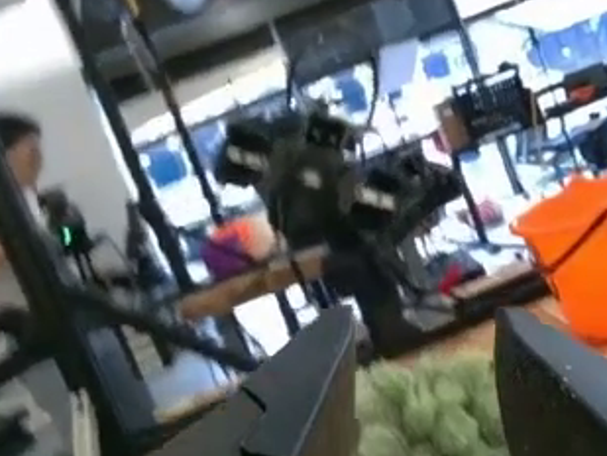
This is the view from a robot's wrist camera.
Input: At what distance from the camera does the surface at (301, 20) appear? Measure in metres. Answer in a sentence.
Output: I'd say 3.67 m.
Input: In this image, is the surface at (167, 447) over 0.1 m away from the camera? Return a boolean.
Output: false
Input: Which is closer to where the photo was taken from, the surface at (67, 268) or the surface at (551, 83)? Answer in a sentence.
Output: That's the surface at (67, 268).
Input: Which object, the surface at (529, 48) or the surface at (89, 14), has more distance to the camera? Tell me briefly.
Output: The surface at (529, 48), I'd say.
